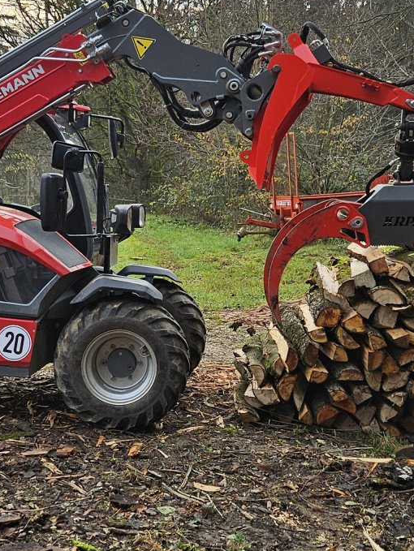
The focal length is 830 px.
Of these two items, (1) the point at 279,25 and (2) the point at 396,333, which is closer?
(2) the point at 396,333

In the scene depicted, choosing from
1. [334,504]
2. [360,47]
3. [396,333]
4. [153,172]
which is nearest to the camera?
[334,504]

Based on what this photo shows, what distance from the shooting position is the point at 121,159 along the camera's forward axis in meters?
23.9

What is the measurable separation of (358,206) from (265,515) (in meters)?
2.66

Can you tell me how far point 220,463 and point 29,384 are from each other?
2253mm

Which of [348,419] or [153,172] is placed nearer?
[348,419]

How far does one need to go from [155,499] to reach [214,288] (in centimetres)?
779

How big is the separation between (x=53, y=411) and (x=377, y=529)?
8.69 feet

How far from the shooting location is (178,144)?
71.7 feet

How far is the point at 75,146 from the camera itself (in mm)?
6509

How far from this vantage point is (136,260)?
15.1 metres

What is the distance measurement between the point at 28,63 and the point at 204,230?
1391 cm

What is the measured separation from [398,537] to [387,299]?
1.92 metres

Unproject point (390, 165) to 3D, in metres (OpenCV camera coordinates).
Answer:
(1.53, -0.93, 6.95)

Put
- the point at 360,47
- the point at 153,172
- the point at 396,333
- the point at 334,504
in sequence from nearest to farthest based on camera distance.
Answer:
the point at 334,504 → the point at 396,333 → the point at 360,47 → the point at 153,172

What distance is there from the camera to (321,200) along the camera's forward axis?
6.62m

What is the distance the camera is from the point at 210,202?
2028cm

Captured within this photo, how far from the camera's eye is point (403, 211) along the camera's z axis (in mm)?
6295

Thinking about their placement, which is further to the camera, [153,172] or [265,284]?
[153,172]

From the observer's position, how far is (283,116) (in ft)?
19.9

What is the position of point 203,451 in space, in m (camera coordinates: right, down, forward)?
(-0.03, 1.17, 5.56)

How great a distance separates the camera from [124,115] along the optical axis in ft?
77.8

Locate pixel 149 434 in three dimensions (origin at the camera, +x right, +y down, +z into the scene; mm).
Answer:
(-403, 1108, 5816)
